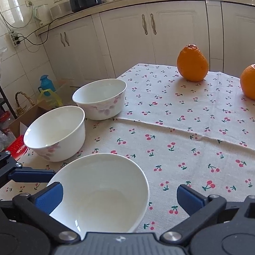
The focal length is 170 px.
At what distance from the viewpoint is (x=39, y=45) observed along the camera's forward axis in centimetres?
159.3

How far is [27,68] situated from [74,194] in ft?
6.045

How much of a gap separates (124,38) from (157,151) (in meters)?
1.132

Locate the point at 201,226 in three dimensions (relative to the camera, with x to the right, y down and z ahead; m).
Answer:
(0.032, 0.041, 0.062)

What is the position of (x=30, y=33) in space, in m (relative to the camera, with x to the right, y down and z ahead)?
(-0.990, -1.008, 1.450)

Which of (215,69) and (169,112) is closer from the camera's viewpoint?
(169,112)

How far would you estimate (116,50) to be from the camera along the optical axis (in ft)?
4.174

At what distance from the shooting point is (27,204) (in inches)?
2.82

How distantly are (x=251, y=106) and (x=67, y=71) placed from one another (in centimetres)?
176.9

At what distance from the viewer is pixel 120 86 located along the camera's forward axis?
364 millimetres

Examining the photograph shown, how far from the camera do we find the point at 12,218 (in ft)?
0.224

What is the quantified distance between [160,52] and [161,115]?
3.007ft

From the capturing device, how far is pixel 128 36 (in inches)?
45.01

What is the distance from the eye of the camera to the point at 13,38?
1293 millimetres

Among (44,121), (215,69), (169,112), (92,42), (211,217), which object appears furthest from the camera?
(92,42)

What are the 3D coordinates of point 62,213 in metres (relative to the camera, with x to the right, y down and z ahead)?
(-0.065, 0.085, 0.154)

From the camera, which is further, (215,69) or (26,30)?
(26,30)

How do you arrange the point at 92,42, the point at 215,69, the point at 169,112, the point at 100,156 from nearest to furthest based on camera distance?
the point at 100,156 → the point at 169,112 → the point at 215,69 → the point at 92,42

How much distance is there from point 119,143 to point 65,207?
15.3 cm

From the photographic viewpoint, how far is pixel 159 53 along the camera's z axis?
111.0 cm

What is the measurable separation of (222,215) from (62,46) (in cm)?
181.5

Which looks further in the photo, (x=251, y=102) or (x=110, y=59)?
(x=110, y=59)

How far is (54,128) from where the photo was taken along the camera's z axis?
317 mm
